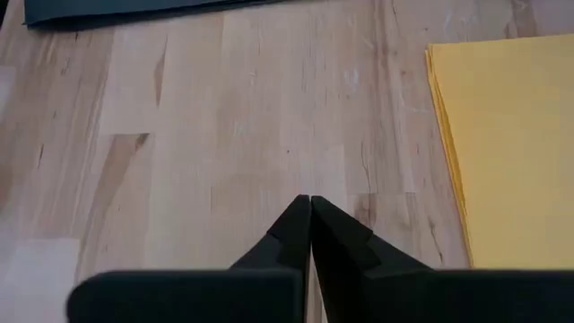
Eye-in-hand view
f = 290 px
How far is pixel (x=487, y=124) from where the picture was taken?
A) 0.189 meters
B) 0.090 meters
A
Distance from camera to pixel (x=151, y=153): does it exceed 0.1 meters?
A) No
B) Yes
B
Which is at less depth: pixel (x=331, y=228) or pixel (x=178, y=173)?
A) pixel (x=331, y=228)
B) pixel (x=178, y=173)
A
Let me know the depth of pixel (x=439, y=218).
A) 0.180 meters
B) 0.310 meters
A
